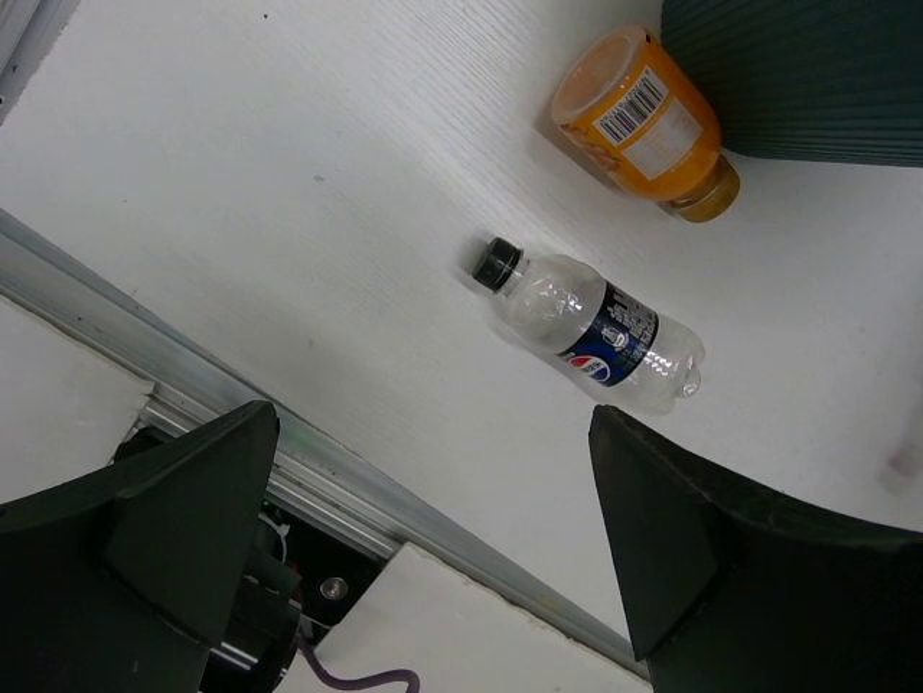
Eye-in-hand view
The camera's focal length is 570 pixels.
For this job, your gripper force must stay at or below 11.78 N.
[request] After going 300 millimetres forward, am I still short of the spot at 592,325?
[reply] no
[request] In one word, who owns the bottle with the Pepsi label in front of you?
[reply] Unknown
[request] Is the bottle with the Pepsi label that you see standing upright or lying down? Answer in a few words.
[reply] Lying on its side
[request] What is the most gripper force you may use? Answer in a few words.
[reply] 11.78 N
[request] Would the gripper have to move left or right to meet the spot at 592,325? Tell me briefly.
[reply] My answer: right.
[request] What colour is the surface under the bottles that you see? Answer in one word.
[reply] White
